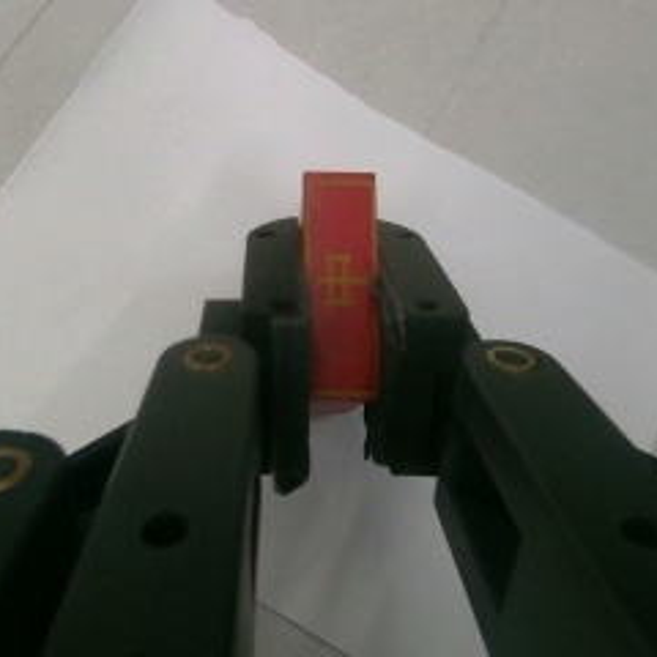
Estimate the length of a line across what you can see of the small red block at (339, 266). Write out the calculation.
Physical size: about 4.0 cm
Endpoints: (337, 173), (343, 403)
Apparent size = sqrt((343 - 337)^2 + (403 - 173)^2) = 230 px
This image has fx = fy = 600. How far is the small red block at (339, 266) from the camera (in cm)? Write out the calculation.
Distance from the camera = focal length * physical size / apparent size = 600 * 4.0 / 230 = 10.4 cm
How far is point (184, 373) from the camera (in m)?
0.08
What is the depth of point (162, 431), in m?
0.07
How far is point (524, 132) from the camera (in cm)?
13.7
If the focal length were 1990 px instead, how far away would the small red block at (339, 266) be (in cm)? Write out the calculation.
Distance from the camera = focal length * physical size / apparent size = 1990 * 4.0 / 230 = 34.6 cm
